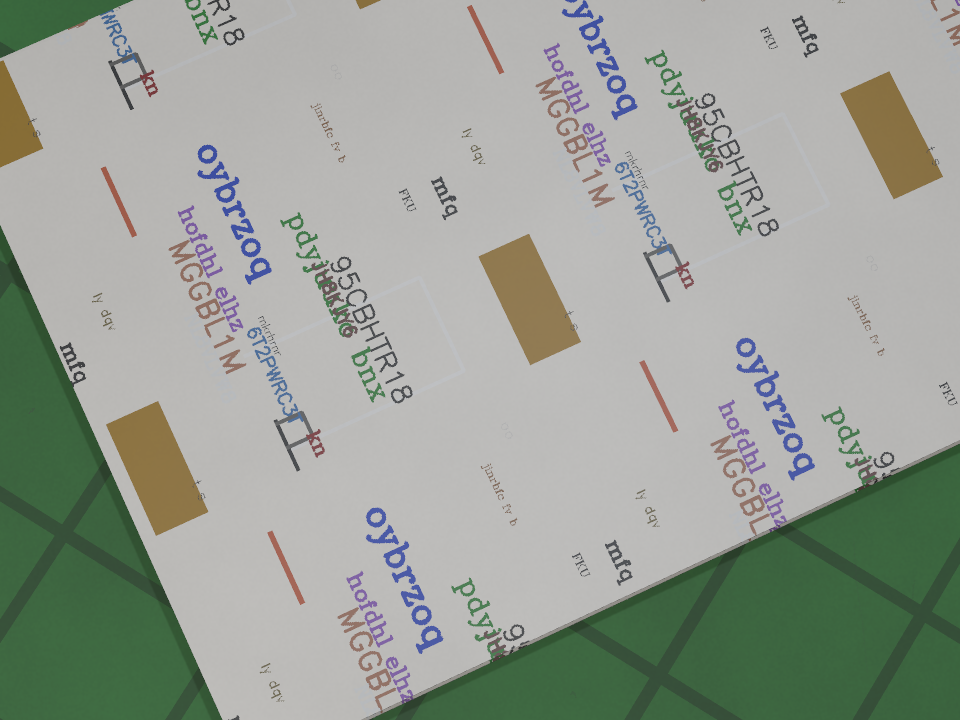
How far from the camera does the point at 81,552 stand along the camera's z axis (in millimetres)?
604

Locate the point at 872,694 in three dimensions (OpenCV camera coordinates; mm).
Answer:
(83, 70, 603)

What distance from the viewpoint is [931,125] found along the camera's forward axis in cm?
61.5

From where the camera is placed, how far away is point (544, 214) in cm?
60.9

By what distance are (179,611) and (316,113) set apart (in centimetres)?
11.0

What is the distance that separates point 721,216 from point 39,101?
0.148 metres

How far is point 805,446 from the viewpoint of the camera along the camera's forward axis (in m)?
0.601

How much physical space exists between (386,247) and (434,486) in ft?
0.171

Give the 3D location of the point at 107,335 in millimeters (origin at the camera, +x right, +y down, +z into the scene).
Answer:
(-78, -5, 602)

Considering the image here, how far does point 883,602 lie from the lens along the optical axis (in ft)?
1.989

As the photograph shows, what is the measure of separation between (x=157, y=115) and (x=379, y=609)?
116mm

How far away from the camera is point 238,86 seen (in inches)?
24.12

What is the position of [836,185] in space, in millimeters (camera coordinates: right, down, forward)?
(76, -37, 612)

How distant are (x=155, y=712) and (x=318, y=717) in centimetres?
3.6

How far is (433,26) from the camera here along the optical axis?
2.022 feet

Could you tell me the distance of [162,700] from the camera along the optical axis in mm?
599

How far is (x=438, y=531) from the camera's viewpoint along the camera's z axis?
596mm

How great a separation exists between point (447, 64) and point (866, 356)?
0.358 feet
